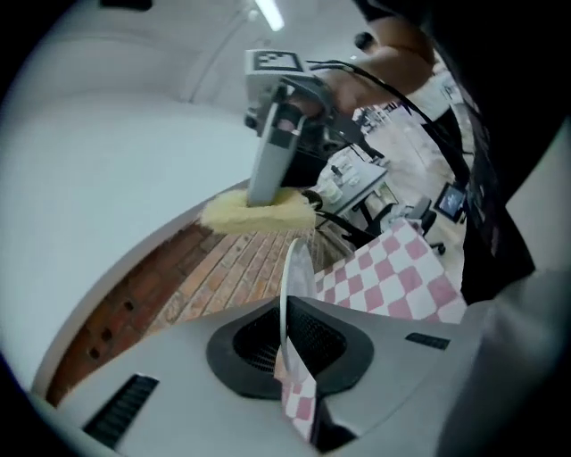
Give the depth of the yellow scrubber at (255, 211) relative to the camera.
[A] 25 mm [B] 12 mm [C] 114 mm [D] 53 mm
[C] 114 mm
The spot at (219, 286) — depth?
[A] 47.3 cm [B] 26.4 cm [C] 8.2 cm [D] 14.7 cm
[A] 47.3 cm
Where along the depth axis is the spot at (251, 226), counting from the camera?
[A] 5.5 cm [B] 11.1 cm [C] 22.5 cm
[B] 11.1 cm
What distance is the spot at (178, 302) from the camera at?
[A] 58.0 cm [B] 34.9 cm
[B] 34.9 cm
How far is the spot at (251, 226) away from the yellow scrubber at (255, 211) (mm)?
13 mm
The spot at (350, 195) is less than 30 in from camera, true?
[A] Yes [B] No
[B] No
